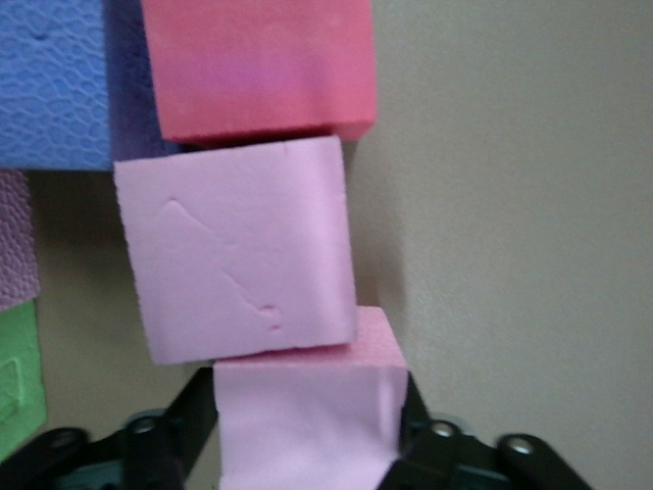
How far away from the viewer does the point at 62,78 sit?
10.3 cm

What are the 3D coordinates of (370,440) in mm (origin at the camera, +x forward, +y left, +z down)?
(130, -14, 63)

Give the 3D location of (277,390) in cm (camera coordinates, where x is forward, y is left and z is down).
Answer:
(12.4, 1.7, 4.4)

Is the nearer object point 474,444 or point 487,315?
point 474,444

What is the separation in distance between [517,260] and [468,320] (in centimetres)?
3.4

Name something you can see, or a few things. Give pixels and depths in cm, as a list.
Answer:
- pink block (306,419): 12.7 cm
- purple block (14,240): 15.6 cm
- red block (255,65): 10.3 cm

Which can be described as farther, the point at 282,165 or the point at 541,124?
the point at 541,124

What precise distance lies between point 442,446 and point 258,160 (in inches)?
3.56

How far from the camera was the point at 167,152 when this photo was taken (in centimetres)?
13.1

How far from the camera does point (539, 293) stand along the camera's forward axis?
0.583ft

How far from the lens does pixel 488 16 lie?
0.157 metres

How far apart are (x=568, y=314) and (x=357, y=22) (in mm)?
156

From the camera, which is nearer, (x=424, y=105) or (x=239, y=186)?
(x=239, y=186)

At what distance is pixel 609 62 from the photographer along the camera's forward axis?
16.1 cm

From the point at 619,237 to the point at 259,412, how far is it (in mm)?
169

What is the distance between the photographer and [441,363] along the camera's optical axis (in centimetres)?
18.2

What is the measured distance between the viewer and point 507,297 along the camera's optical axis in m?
0.178

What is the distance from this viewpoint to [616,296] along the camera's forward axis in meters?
0.179
